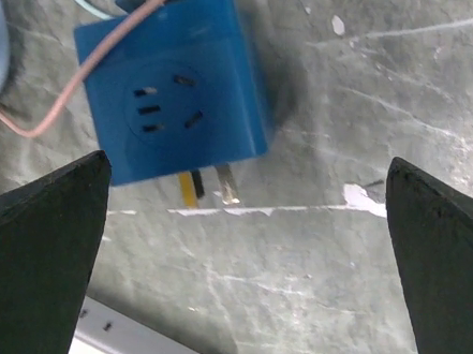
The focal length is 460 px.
how far is the multicoloured power strip @ <112, 342> off the gripper centerline, left or right? Tell me briefly. -> Estimate: 2.5 in to the left.
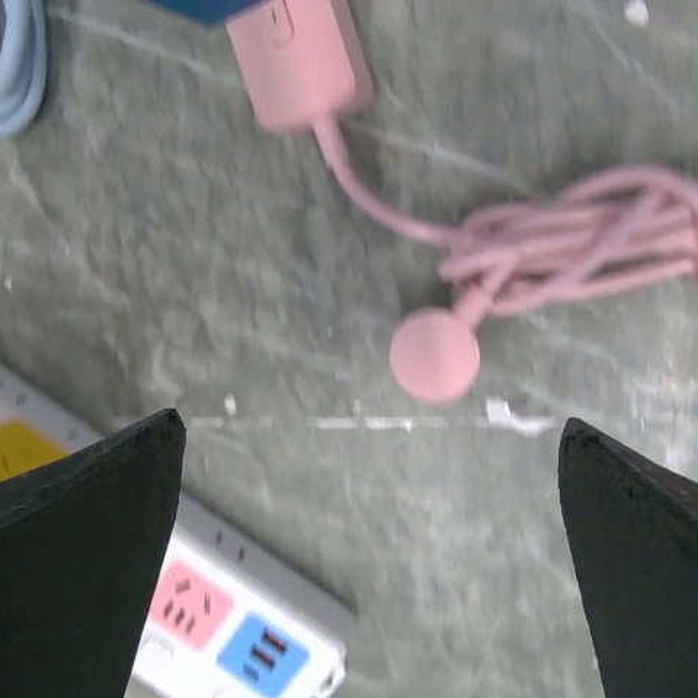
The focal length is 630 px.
how far is the white power strip @ <246, 633> off the gripper centerline, left or right? Tell me briefly. -> Estimate: 2.5 in to the left.
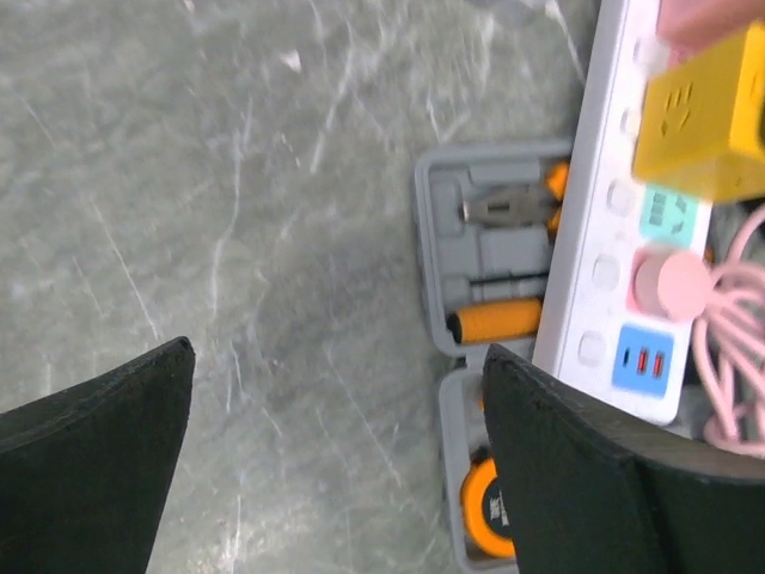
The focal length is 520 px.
how far is the white power strip @ <611, 349> off the gripper centerline, left or right? Tell me briefly. -> Estimate: 5.5 in to the right.
